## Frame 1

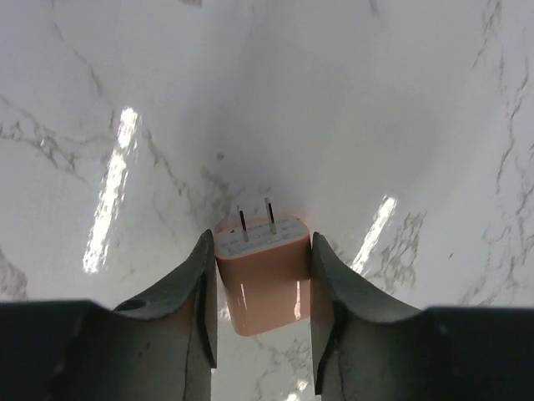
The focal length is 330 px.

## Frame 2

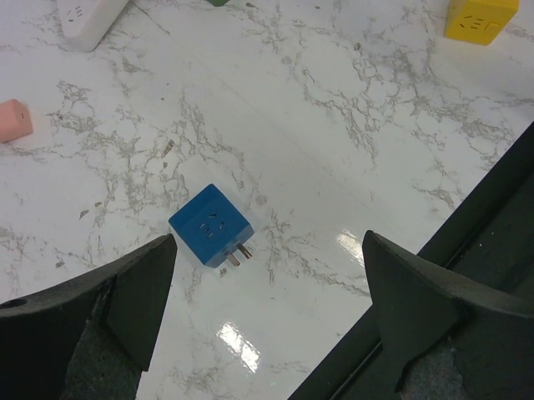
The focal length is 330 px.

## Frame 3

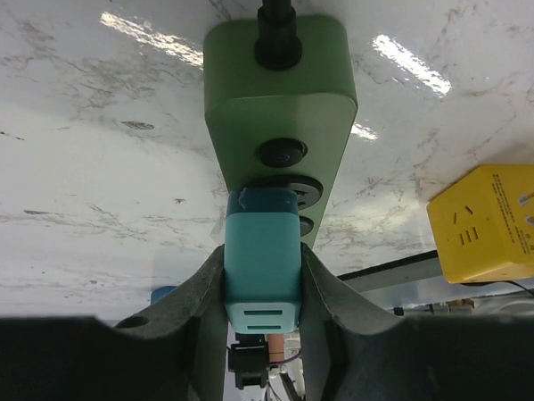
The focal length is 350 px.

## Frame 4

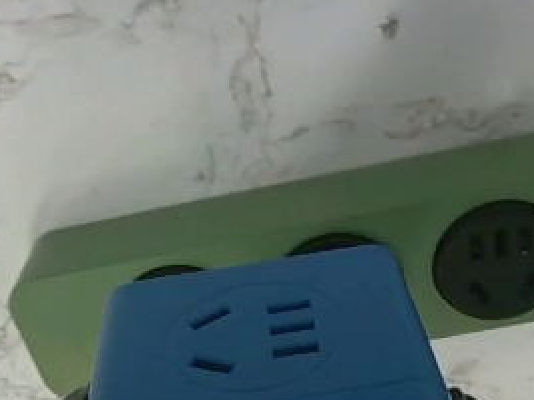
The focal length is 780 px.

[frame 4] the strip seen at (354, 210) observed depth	0.21 meters
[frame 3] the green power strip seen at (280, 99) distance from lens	0.09 meters
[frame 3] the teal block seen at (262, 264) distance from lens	0.12 meters
